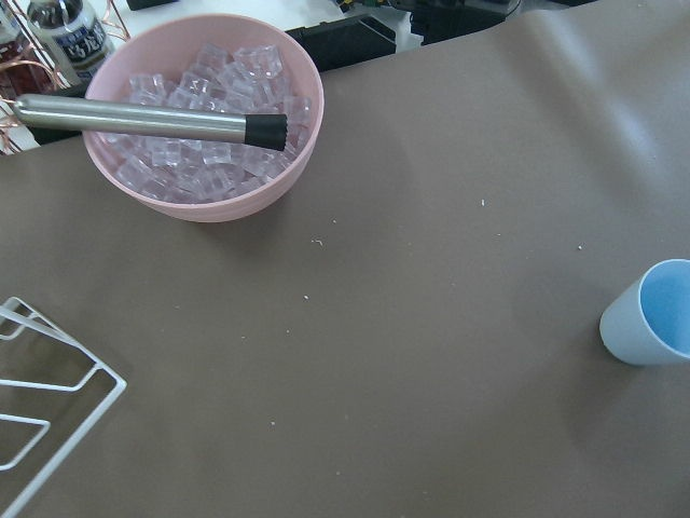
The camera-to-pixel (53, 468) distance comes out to 399 millimetres.
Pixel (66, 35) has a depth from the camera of 468 millimetres.
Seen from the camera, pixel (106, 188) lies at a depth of 491 millimetres.
